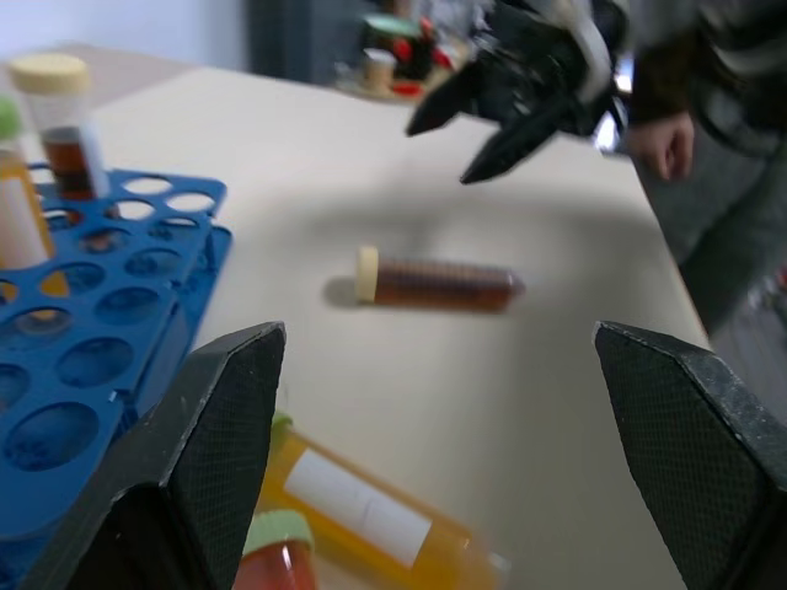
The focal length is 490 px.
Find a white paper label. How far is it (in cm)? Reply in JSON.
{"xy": [317, 482], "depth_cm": 18.2}
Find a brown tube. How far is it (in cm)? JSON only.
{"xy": [389, 282], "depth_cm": 30.1}
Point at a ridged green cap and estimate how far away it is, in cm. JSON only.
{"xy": [274, 527], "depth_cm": 16.6}
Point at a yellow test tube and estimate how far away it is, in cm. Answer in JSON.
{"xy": [26, 240], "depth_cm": 22.9}
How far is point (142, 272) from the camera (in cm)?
25.2
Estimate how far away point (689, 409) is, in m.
0.068
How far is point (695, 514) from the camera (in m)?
0.068
